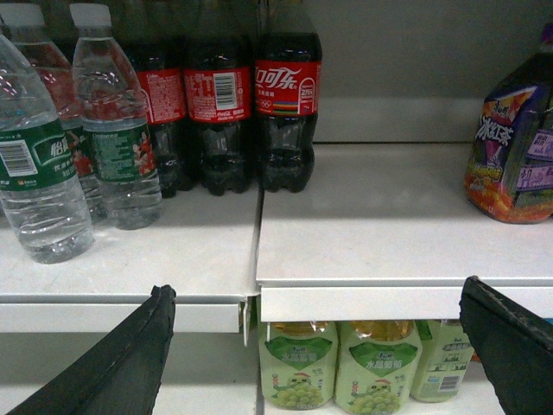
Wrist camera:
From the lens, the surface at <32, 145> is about 28.6 centimeters away.
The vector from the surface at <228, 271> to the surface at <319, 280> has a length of 9.0 centimeters.
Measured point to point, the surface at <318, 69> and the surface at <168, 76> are 17.0 centimeters apart.
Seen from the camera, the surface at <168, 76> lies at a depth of 38.7 centimeters.
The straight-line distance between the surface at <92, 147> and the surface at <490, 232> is 42.4 centimeters.
